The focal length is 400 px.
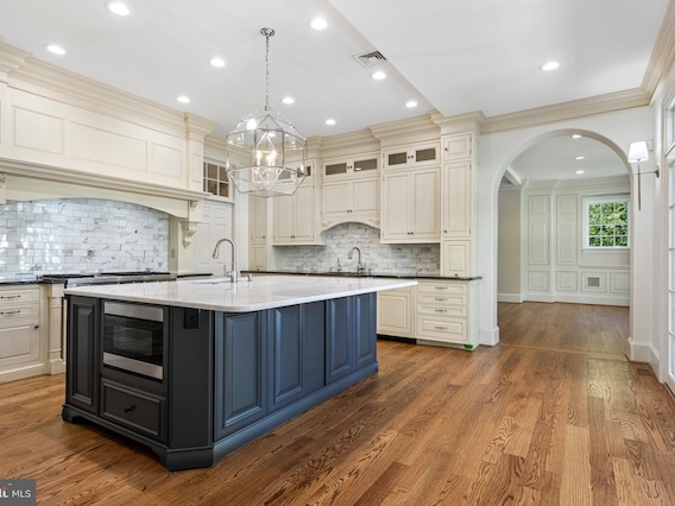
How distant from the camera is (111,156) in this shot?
4337 millimetres

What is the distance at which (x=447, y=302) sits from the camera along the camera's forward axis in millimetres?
4888

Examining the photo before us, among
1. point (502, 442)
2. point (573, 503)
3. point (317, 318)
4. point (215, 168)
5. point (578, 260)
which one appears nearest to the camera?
point (573, 503)

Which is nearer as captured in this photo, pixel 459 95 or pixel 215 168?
pixel 459 95

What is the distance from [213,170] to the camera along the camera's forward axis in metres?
6.13

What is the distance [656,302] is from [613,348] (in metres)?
1.11

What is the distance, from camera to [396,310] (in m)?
5.28

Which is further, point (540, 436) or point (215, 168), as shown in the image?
point (215, 168)

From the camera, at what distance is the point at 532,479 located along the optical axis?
6.60 ft

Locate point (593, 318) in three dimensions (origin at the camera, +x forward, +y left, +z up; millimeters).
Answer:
(7061, -4439, -1143)

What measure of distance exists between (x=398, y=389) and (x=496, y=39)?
2.88 meters

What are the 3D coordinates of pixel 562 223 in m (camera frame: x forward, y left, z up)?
(9.42, -5.21, 0.68)

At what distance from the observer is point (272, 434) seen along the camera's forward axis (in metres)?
2.48

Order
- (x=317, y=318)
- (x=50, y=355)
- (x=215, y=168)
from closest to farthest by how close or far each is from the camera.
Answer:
(x=317, y=318)
(x=50, y=355)
(x=215, y=168)

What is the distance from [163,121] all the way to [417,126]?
316 cm

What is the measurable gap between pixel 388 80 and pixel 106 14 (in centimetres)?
248

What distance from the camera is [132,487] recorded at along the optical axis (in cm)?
190

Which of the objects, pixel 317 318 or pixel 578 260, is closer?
pixel 317 318

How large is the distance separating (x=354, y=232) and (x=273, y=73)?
2.93m

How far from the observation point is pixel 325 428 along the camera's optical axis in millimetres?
2589

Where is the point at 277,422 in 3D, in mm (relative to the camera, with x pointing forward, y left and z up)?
(2573, 383, -1078)

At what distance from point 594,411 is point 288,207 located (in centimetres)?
478

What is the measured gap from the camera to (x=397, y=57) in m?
3.40
